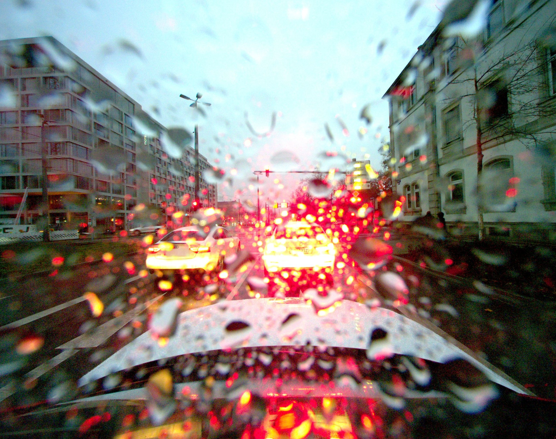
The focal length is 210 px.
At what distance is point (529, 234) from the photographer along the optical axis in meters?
8.08

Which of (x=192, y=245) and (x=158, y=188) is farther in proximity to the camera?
(x=158, y=188)

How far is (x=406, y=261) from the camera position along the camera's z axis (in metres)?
6.99

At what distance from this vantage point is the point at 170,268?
511 cm

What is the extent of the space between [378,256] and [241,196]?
140 ft

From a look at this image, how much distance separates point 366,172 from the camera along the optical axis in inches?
626

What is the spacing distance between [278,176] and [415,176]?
55.2 metres

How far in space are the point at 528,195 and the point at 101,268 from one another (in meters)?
16.2

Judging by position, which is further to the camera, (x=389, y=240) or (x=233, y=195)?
(x=233, y=195)

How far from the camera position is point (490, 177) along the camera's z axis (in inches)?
387

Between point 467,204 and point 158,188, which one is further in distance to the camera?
point 158,188

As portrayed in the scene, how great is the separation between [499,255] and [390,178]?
449 inches

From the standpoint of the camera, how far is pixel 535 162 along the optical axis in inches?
308

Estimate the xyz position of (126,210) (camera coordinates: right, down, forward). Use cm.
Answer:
(-3835, -220, 5418)

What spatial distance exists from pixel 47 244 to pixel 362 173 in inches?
1052

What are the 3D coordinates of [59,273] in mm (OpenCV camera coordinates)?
(-6712, 1633, 6627)

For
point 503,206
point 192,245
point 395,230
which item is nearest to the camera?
point 192,245

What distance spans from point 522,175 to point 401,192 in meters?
8.64

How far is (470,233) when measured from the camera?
35.4ft

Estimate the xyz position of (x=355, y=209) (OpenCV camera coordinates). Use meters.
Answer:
(26.87, -3.30, 72.47)

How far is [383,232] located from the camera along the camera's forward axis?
51.0ft

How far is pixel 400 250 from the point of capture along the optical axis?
8.89m

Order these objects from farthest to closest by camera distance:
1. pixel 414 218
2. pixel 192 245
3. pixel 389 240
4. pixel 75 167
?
pixel 75 167 > pixel 414 218 > pixel 389 240 > pixel 192 245
